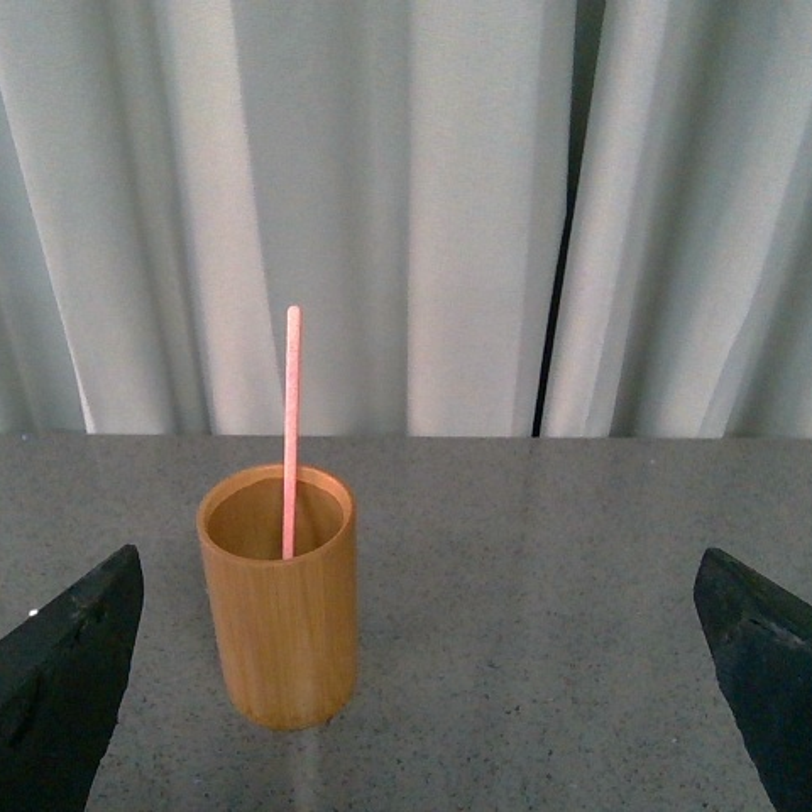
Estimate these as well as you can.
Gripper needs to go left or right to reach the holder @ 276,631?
left
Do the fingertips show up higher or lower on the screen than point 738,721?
higher
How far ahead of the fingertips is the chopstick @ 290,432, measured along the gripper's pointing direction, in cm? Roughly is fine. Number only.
24
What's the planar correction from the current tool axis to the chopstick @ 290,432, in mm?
left by 42 and down by 124
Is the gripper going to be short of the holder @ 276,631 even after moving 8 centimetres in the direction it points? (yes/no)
yes
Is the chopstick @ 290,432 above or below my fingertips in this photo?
above
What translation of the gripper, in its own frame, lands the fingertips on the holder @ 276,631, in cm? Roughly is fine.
left by 5, down by 19 and forward by 16
